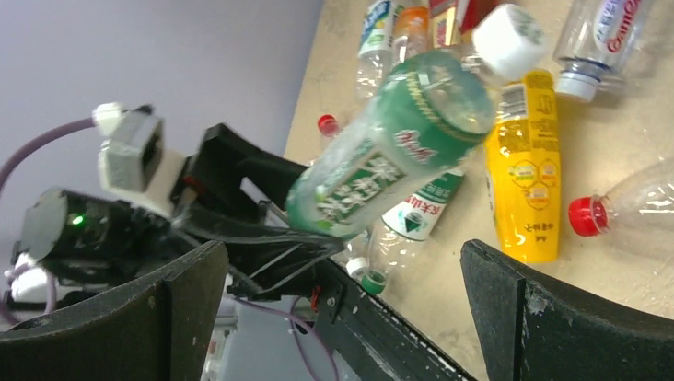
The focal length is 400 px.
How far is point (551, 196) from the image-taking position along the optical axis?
0.34 m

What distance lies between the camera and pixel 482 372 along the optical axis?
407mm

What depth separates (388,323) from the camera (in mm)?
533

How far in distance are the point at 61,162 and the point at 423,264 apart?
65.3 cm

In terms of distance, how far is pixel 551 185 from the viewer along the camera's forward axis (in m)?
0.34

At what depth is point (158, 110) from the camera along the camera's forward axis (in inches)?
30.11

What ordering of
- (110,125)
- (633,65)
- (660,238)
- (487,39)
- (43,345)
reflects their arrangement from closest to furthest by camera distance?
(43,345) → (487,39) → (110,125) → (660,238) → (633,65)

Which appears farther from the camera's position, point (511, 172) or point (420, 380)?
point (420, 380)

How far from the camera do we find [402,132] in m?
0.20

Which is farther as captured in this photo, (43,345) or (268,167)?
(268,167)

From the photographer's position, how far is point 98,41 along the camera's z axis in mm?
688

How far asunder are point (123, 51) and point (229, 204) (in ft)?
1.79

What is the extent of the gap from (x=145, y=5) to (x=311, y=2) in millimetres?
323

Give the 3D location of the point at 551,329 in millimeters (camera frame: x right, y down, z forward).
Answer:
(46, 30, 82)

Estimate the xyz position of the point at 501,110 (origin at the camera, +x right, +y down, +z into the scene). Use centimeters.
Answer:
(14.8, -7.1, 35.6)

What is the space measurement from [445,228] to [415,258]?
0.197 ft

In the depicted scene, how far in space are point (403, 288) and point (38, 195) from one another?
0.66 meters

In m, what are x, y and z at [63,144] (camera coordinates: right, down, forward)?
(-0.482, -0.081, 0.708)

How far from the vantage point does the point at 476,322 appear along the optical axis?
0.13 m

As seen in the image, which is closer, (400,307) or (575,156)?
(575,156)

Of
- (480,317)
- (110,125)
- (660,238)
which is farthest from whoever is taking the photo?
(660,238)

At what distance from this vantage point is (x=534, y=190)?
0.34m

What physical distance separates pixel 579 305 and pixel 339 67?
705 mm
